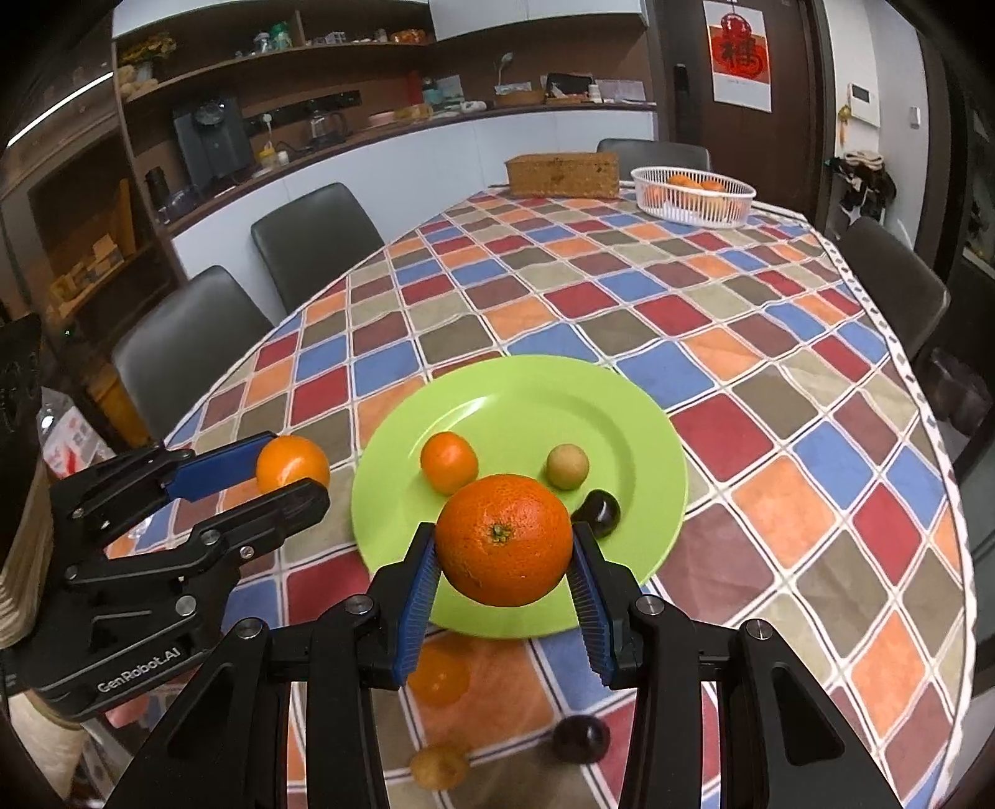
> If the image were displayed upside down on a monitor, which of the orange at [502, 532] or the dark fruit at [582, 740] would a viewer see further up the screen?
The dark fruit
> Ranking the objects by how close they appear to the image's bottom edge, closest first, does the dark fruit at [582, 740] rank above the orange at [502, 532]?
Yes
